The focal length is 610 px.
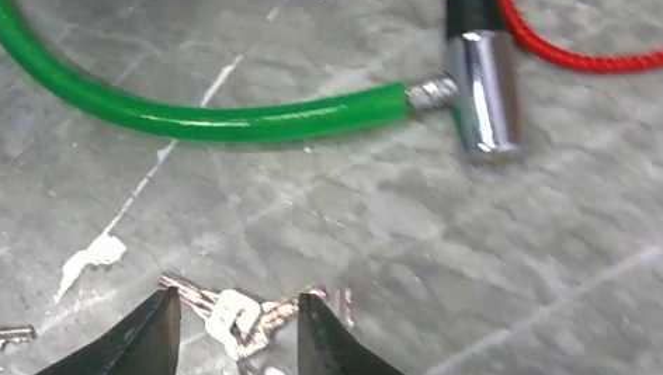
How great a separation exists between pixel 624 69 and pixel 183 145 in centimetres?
15.5

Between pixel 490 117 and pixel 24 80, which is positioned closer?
pixel 490 117

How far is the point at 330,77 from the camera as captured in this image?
22.8cm

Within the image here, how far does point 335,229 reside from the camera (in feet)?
0.72

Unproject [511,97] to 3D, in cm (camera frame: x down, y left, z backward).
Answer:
(-2.8, -5.6, -20.3)

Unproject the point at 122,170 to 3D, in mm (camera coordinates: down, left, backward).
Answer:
(-7, 81, -229)

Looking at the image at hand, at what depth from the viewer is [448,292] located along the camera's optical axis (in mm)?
213

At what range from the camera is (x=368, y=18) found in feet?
0.75

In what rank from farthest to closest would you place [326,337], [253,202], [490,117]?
[253,202] > [490,117] > [326,337]

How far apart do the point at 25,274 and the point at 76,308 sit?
0.085 feet

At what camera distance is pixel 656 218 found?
0.21 metres

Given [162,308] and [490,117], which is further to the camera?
[490,117]

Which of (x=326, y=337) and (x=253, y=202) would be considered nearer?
(x=326, y=337)

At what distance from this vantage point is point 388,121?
0.701 ft

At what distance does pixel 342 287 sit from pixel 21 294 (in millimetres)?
126

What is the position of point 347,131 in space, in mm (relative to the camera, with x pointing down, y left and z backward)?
(-20, -5, -224)

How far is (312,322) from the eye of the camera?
12.1cm

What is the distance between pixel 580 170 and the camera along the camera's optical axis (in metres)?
0.21

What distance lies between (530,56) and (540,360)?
0.10 m

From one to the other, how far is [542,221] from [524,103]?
41 mm

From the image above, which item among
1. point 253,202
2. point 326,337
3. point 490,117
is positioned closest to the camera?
point 326,337

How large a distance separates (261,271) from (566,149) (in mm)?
112

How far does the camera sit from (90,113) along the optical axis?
0.739ft
